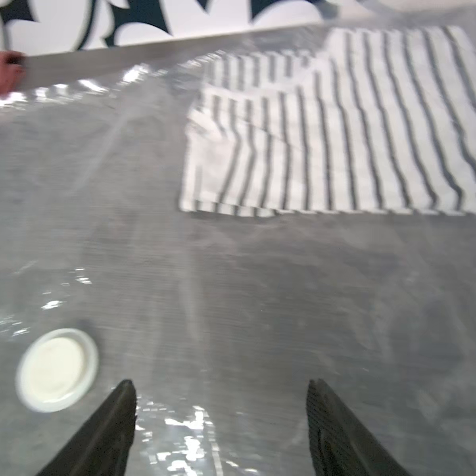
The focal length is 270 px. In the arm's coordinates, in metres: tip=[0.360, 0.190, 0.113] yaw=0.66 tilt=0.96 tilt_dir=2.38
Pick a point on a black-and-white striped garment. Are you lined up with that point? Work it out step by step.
Black-and-white striped garment: pixel (364, 126)
Spot straight below the gripper: (262, 391)
Offset right in the picture: about 0.104 m
Offset up in the picture: about 0.199 m
Picture right, in the arm's axes = (cos(yaw), sin(yaw)) = (cos(0.66), sin(0.66)) = (0.790, 0.613)
Picture up, in the arm's axes = (-sin(yaw), cos(yaw)) = (-0.613, 0.790)
Move = offset right * picture right + offset up * picture up = 0.104 * (0.790, 0.613) + 0.199 * (-0.613, 0.790) = (-0.040, 0.221) m
New position = tip + move = (0.360, 0.190) + (-0.040, 0.221) = (0.320, 0.411) m
Length of the move = sqrt((-0.040)^2 + 0.221^2) = 0.225 m
Lined up (within 0.02 m)? 0.225 >= 0.02, so no
